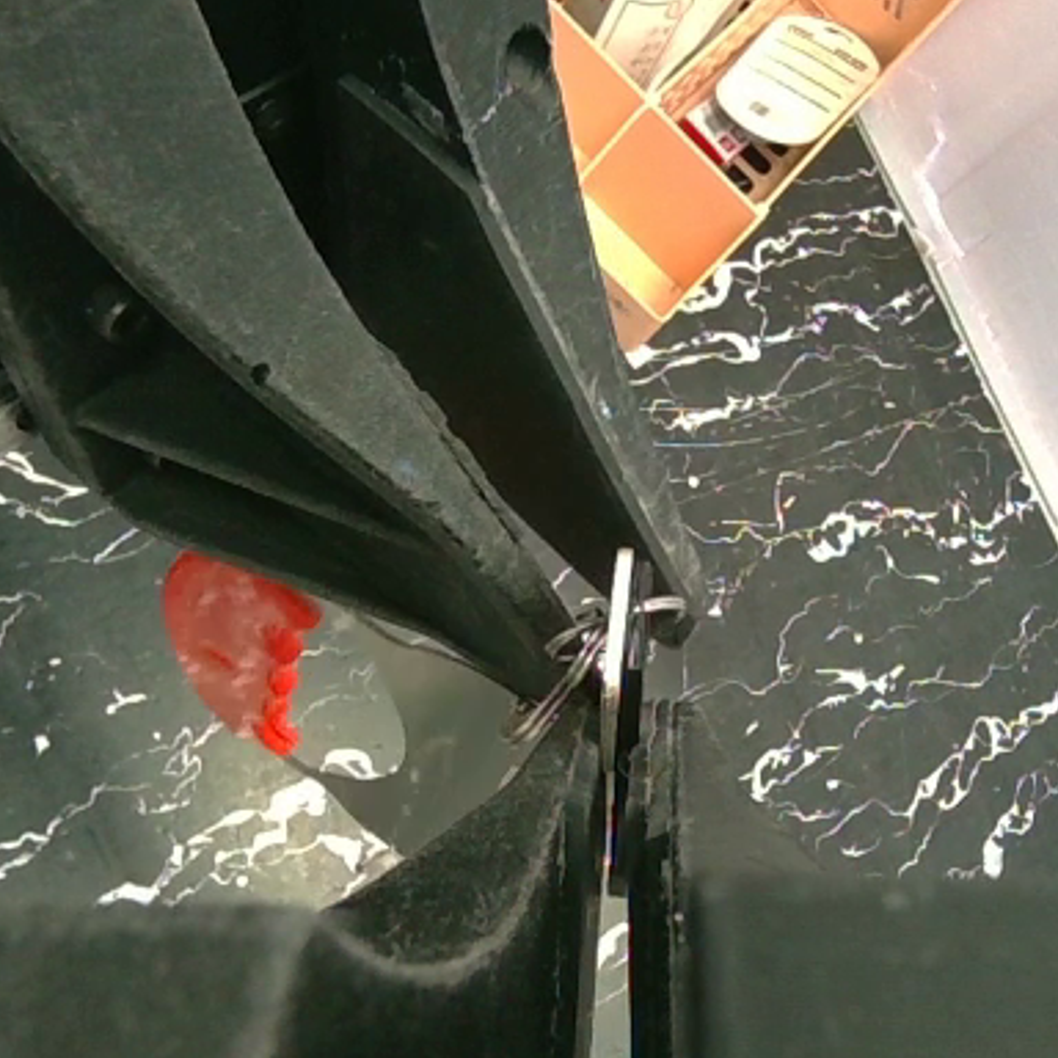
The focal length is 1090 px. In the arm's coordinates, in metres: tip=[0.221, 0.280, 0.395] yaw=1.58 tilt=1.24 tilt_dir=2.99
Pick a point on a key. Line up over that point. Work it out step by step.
Key: at (621, 681)
Where the gripper would land: (276, 886)
Offset right in the image ≈ -0.008 m (measured parallel to the ground, though from here the point appears right of the landing spot)
Offset up in the image ≈ 0.000 m
Image right, in the arm's axes = (cos(yaw), sin(yaw)) = (cos(1.58), sin(1.58)) = (-0.009, 1.000)
Image up, in the arm's axes = (-sin(yaw), cos(yaw)) = (-1.000, -0.009)
Move = offset right · image right + offset up · image up = -0.008 · (-0.009, 1.000) + 0.000 · (-1.000, -0.009) = (0.000, -0.008) m
Target = tip + move = (0.221, 0.280) + (0.000, -0.008) = (0.221, 0.272) m
Length of the move = √(0.000² + (-0.008)²) = 0.008 m
Lined up before moving (within 0.02 m)? 0.008 < 0.02, so yes
